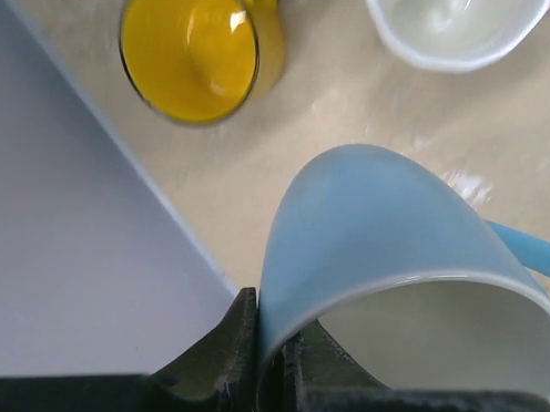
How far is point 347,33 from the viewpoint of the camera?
31.5cm

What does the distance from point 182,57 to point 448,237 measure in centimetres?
28.2

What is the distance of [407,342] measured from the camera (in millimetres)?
152

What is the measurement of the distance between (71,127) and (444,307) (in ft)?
1.167

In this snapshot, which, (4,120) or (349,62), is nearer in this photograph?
(349,62)

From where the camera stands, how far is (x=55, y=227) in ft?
1.112

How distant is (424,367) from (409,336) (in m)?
0.012

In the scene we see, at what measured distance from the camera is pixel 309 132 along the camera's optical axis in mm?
348

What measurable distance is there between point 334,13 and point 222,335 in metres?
0.276

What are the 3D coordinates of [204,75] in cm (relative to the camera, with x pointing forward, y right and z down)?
(34.6, -5.5, -10.2)

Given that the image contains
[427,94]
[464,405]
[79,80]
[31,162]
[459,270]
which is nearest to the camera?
[464,405]

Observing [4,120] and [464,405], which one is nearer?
[464,405]

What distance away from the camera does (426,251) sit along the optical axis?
0.096 meters

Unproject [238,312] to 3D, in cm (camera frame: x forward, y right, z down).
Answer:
(11.6, -1.0, 2.9)

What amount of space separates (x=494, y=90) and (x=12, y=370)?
0.369 meters

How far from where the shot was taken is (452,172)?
1.086ft

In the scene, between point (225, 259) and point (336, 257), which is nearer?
point (336, 257)

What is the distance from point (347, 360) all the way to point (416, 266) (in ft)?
0.082

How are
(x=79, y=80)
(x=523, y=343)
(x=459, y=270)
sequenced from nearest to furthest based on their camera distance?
(x=459, y=270), (x=523, y=343), (x=79, y=80)

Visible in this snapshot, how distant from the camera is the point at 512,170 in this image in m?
0.319

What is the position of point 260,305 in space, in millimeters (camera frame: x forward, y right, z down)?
(119, -4, 28)

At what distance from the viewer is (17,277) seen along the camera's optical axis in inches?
11.70

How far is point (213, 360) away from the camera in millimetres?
84
